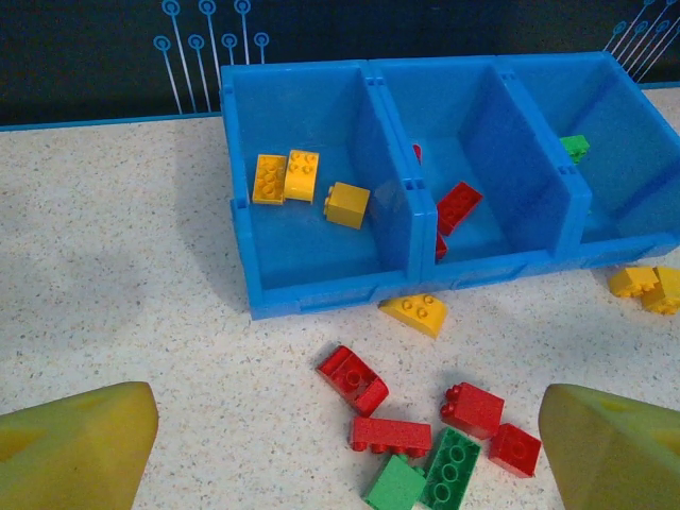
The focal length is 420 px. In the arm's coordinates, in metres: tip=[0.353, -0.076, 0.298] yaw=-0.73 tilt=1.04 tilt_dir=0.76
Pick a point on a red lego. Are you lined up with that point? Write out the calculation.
Red lego: at (457, 205)
Where the gripper would land if it went straight down: (299, 481)
Gap right in the image ≈ 0.160 m
Gap up in the image ≈ 0.274 m
Image right, in the arm's axes = (cos(yaw), sin(yaw)) = (cos(-0.73), sin(-0.73)) = (0.745, -0.667)
Image up, in the arm's axes = (-sin(yaw), cos(yaw)) = (0.667, 0.745)
Move = gap right × image right + gap up × image up = 0.160 × (0.745, -0.667) + 0.274 × (0.667, 0.745) = (0.302, 0.097) m
Target = tip + move = (0.353, -0.076) + (0.302, 0.097) = (0.655, 0.021) m
Distance to move = √(0.302² + 0.097²) = 0.317 m
Lined up (within 0.02 m)? 0.317 ≥ 0.02, so no
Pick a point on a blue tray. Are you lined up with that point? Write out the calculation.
Blue tray: at (319, 289)
Where the gripper would land if it went straight down: (299, 481)
Gap right in the image ≈ 0.007 m
Gap up in the image ≈ 0.144 m
Image right, in the arm's axes = (cos(yaw), sin(yaw)) = (cos(-0.73), sin(-0.73)) = (0.745, -0.667)
Image up, in the arm's axes = (-sin(yaw), cos(yaw)) = (0.667, 0.745)
Move = gap right × image right + gap up × image up = 0.007 × (0.745, -0.667) + 0.144 × (0.667, 0.745) = (0.101, 0.103) m
Target = tip + move = (0.353, -0.076) + (0.101, 0.103) = (0.454, 0.027) m
Distance to move = √(0.101² + 0.103²) = 0.144 m
Lined up (within 0.02 m)? 0.144 ≥ 0.02, so no
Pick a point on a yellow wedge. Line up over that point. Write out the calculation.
Yellow wedge: at (420, 311)
Where the gripper would land if it went straight down: (299, 481)
Gap right in the image ≈ 0.106 m
Gap up in the image ≈ 0.144 m
Image right, in the arm's axes = (cos(yaw), sin(yaw)) = (cos(-0.73), sin(-0.73)) = (0.745, -0.667)
Image up, in the arm's axes = (-sin(yaw), cos(yaw)) = (0.667, 0.745)
Move = gap right × image right + gap up × image up = 0.106 × (0.745, -0.667) + 0.144 × (0.667, 0.745) = (0.175, 0.037) m
Target = tip + move = (0.353, -0.076) + (0.175, 0.037) = (0.528, -0.039) m
Distance to move = √(0.175² + 0.037²) = 0.179 m
Lined up before the move (within 0.02 m)? 0.179 ≥ 0.02, so no
